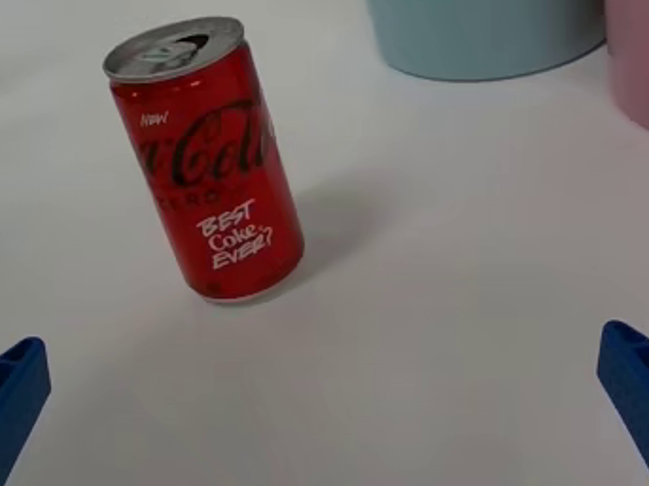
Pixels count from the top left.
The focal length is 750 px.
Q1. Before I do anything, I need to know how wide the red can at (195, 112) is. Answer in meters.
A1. 0.05 m wide.

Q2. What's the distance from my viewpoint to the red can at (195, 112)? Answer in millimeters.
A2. 254 mm.

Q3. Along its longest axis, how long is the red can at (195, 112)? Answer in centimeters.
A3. Around 11 cm long.

